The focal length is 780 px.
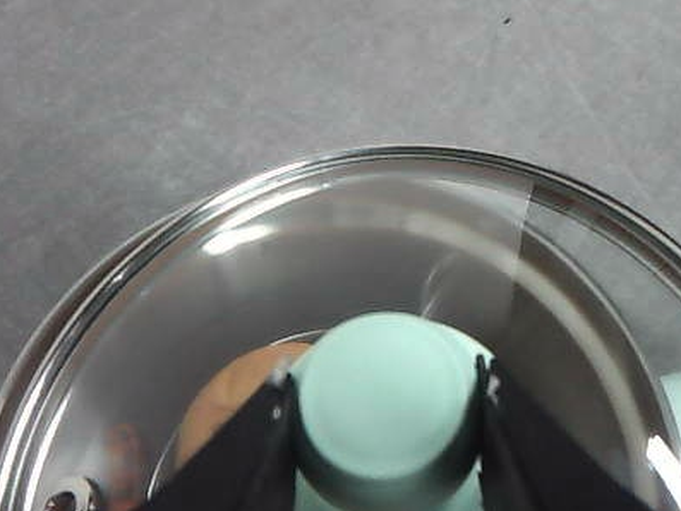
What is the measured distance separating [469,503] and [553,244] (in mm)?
79

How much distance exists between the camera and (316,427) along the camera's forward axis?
113 mm

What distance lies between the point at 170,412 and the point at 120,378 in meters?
0.013

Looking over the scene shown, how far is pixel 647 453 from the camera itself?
16.2 cm

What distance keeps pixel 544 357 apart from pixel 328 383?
7.6cm

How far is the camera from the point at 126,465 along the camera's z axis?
171mm

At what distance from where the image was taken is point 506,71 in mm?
430

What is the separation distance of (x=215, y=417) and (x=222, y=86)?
0.297 meters

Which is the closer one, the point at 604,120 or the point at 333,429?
the point at 333,429

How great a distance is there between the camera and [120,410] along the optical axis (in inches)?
6.91

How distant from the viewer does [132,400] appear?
17.7 cm

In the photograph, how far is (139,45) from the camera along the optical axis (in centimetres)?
45.5

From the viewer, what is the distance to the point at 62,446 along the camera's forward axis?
6.68 inches

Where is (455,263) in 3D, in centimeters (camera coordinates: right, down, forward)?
(2.8, 0.2, 18.9)

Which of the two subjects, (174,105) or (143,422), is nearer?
(143,422)

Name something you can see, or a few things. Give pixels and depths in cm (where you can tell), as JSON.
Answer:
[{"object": "orange-brown potato", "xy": [229, 396]}, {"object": "lid", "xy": [580, 290], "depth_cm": 17.8}]

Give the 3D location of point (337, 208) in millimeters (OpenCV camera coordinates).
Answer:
(-1, -12, 193)

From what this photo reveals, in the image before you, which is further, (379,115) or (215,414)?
(379,115)
